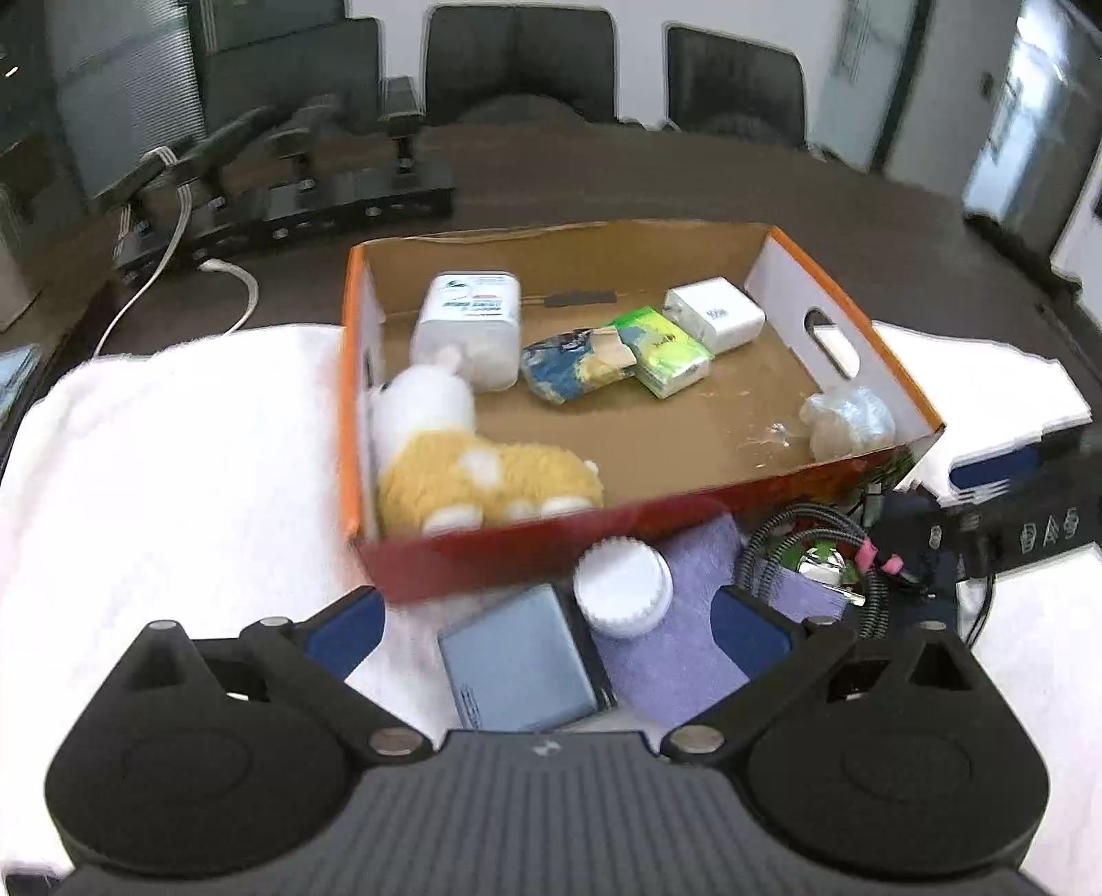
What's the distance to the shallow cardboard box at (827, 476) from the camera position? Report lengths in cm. 22.6 centimeters.
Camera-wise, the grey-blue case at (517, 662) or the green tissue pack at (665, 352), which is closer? The grey-blue case.
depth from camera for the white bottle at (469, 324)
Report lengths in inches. 11.5 inches.
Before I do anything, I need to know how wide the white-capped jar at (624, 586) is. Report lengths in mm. 39 millimeters.
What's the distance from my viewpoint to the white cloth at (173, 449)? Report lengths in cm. 27.2 centimeters.
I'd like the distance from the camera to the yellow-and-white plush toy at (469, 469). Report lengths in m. 0.211 meters.
